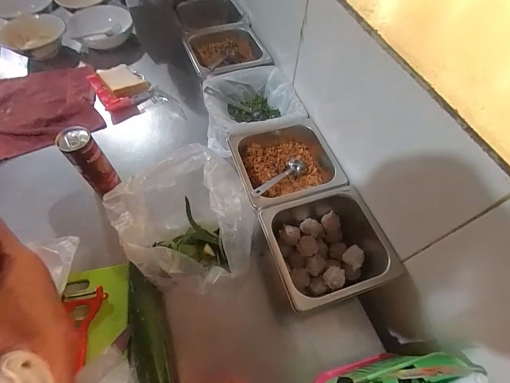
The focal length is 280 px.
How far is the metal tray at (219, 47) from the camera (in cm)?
67.3
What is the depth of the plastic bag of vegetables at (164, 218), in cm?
45.1
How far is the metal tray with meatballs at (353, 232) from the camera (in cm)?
45.3
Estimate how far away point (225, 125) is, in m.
0.55
